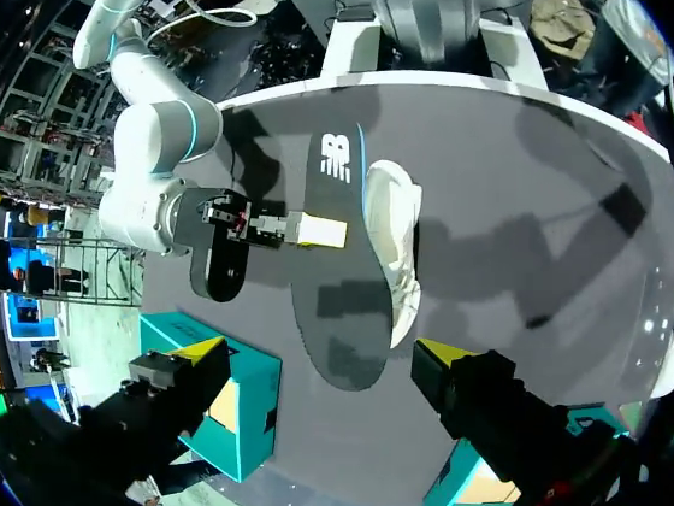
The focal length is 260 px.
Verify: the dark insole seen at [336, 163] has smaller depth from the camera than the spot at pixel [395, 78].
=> Yes.
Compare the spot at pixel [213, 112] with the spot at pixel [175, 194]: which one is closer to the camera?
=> The spot at pixel [175, 194].
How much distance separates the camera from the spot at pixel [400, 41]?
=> 615 millimetres.
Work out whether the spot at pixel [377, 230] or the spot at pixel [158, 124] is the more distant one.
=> The spot at pixel [377, 230].
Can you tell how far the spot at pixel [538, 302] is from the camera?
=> 335 millimetres.
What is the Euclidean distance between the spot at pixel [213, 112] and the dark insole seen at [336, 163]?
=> 249 millimetres.
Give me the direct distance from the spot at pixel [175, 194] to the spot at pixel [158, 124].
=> 99 millimetres.
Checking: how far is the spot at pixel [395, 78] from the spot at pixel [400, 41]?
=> 372 millimetres.
